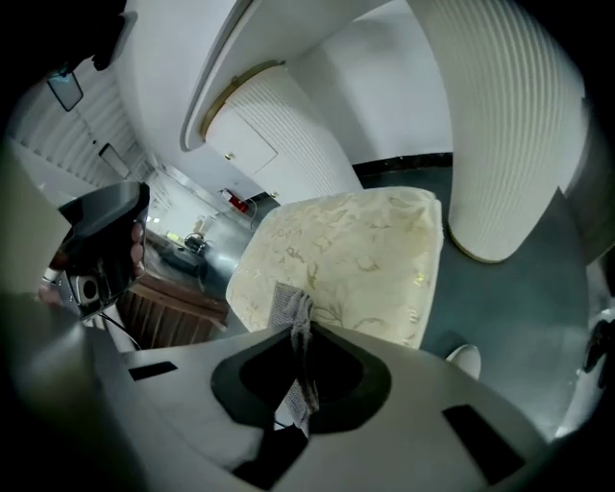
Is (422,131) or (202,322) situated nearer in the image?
(422,131)

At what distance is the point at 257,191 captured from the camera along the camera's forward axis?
1.623 m

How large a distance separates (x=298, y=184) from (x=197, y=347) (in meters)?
0.543

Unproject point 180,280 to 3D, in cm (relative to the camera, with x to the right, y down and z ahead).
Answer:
(-132.1, 33.9, 118.7)

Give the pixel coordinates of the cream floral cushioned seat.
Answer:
(351, 251)

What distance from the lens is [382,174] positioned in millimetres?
782

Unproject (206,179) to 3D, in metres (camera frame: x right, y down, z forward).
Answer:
(-1.510, -0.998, 1.763)

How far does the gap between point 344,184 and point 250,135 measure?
390mm

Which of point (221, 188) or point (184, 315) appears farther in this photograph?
point (221, 188)

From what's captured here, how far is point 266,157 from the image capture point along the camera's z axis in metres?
0.431

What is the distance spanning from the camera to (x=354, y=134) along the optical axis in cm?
65.4

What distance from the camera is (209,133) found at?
0.352 m

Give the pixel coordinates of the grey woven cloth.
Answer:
[289,310]

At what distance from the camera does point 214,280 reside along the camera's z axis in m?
1.521

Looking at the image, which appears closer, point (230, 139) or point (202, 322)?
point (230, 139)

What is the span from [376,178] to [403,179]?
16.8cm

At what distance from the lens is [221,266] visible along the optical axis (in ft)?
5.188

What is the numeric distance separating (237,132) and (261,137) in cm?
8.0

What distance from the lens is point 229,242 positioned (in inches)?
69.16
